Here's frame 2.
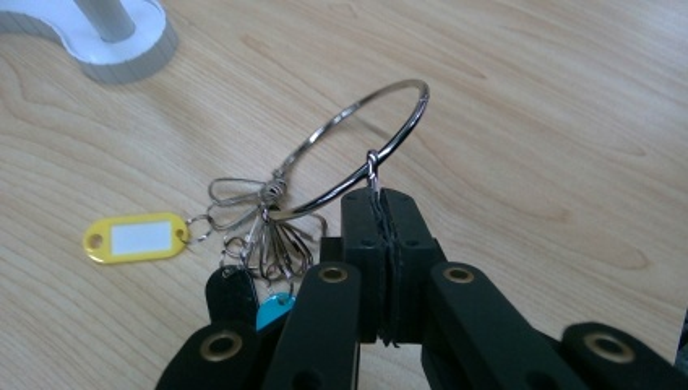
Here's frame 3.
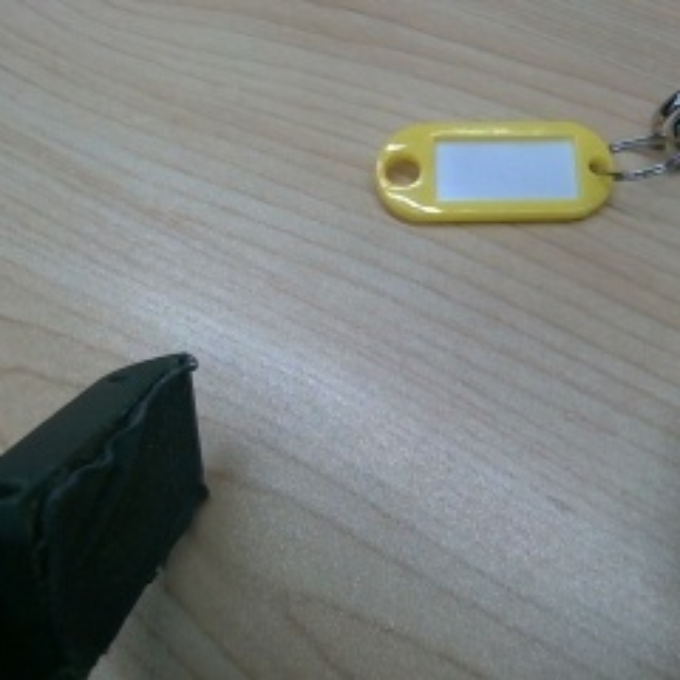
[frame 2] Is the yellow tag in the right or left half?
Left.
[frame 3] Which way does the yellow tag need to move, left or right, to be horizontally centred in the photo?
Left.
